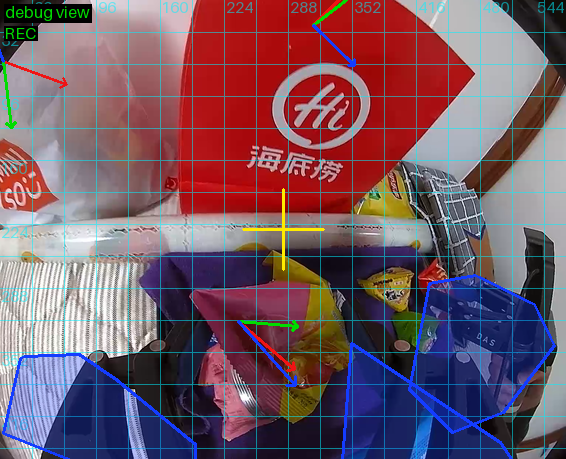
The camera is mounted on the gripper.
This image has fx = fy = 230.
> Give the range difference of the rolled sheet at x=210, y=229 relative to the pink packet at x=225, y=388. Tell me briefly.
It's 2.8 inches farther away.
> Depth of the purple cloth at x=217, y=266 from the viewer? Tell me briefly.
7.6 inches.
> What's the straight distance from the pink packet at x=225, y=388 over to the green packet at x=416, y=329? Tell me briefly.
About 8.2 inches apart.
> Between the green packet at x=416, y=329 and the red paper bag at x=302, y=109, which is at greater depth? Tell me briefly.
The green packet is farther.
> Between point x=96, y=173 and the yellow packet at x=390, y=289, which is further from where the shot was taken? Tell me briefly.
The yellow packet at x=390, y=289 is the more distant one.
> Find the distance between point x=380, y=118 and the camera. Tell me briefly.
6.8 inches from the camera.
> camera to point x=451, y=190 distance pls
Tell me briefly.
The camera is 15.2 inches from point x=451, y=190.
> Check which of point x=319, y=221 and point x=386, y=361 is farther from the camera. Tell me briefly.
Point x=319, y=221 is farther.
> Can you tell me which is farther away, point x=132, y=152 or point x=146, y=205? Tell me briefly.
Point x=146, y=205 is the farther one.
